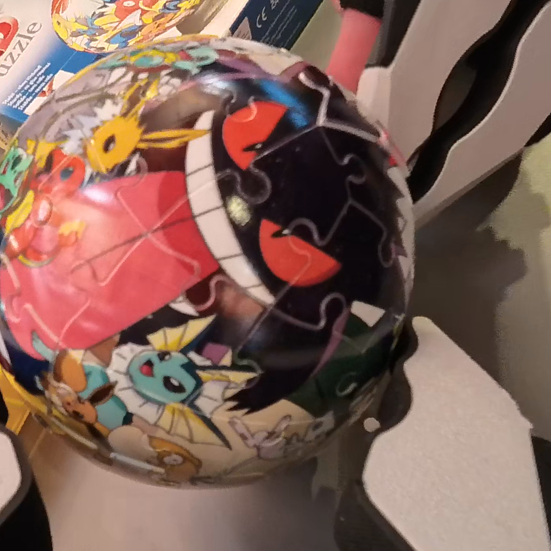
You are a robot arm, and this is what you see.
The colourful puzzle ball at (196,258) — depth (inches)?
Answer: About 3.0 inches.
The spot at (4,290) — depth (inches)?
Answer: About 3.2 inches.
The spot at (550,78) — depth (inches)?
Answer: About 6.4 inches.
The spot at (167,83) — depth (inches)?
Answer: About 3.5 inches.
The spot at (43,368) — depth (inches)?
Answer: About 3.2 inches.
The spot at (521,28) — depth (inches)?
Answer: About 6.2 inches.
